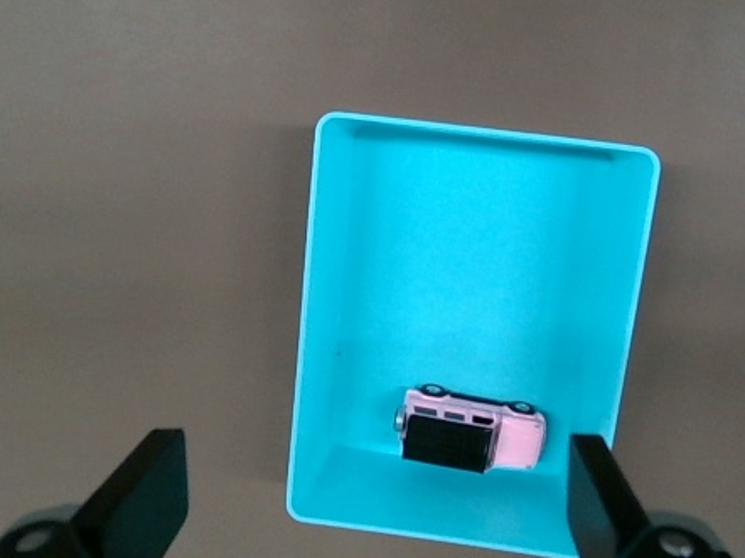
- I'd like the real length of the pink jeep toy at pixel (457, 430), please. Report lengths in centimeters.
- 12.5 centimeters.
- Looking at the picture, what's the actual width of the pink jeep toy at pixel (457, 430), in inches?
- 2.4 inches.
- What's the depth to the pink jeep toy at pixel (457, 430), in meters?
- 0.535 meters.
